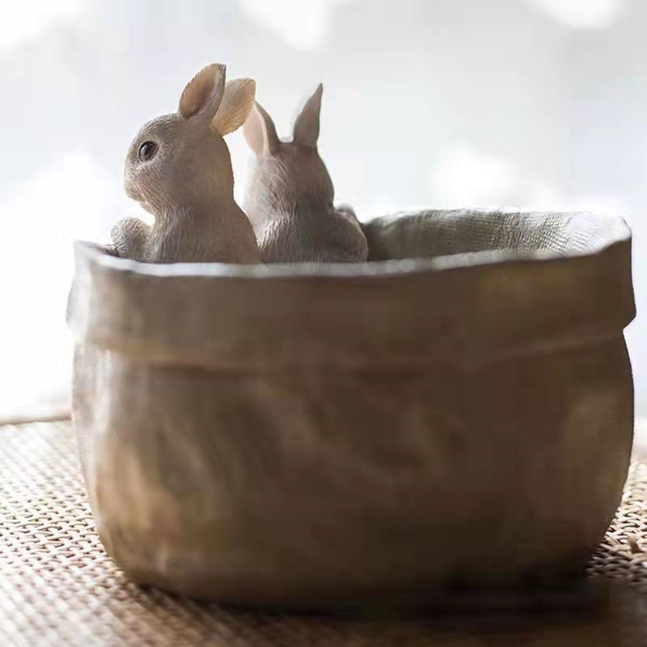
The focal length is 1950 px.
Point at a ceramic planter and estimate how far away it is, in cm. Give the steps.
Position in the image: (359, 409)
Opposite edges: (79, 444), (631, 378)
Span in pixels = √((631 - 79)² + (444 - 378)²) = 556 px
True span ≈ 16.6 cm
Distance = focal length · true span / span in pixels = 1950 · 16.6 / 556 = 58.2 cm
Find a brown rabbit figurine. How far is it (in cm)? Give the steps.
Position in the image: (190, 178)
Opposite edges: (173, 262), (213, 64)
Span in pixels = √((213 - 173)² + (262 - 64)²) = 202 px
True span ≈ 6.9 cm
Distance = focal length · true span / span in pixels = 1950 · 6.9 / 202 = 66.6 cm
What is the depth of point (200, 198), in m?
0.660
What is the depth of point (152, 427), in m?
0.584
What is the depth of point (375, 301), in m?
0.565
